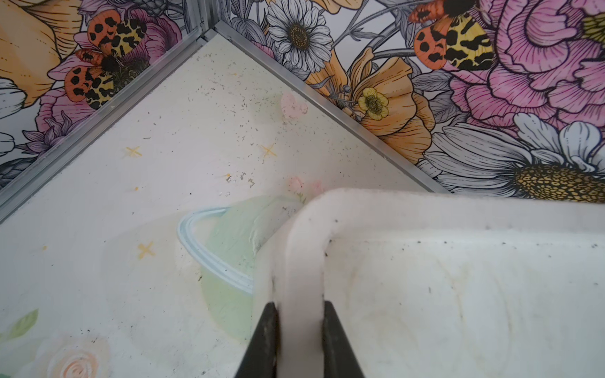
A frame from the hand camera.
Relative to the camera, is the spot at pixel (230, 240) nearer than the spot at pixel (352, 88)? Yes
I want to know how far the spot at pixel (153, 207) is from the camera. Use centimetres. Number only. 32.6
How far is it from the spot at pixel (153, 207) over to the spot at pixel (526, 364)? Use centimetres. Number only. 38.8
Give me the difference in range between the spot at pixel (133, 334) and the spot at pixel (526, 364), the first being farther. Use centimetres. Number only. 15.7
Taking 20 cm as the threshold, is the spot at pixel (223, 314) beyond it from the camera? Yes
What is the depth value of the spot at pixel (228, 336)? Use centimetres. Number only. 30.4
